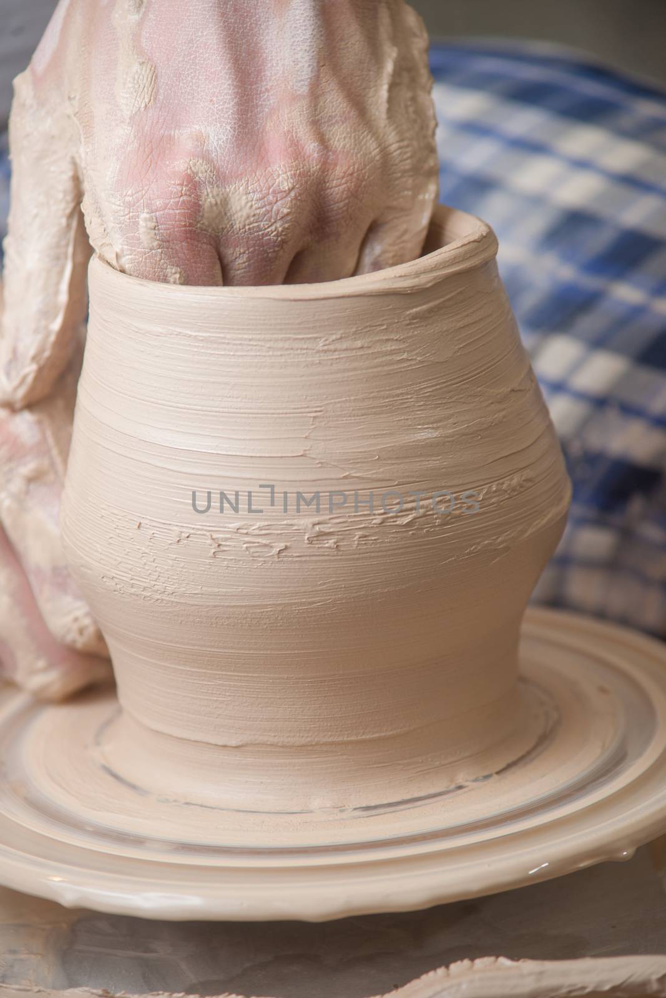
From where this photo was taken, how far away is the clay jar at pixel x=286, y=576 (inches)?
18.8 inches.

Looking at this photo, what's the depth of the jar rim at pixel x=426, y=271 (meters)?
The camera is 0.483 meters from the jar rim at pixel x=426, y=271.

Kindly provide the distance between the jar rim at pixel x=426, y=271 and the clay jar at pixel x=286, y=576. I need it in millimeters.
About 94 millimeters, straight-line.

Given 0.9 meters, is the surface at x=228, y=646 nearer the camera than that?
yes

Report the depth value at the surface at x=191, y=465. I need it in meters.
Around 0.483 meters.

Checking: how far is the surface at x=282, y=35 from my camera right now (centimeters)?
The depth is 50.2 centimeters.

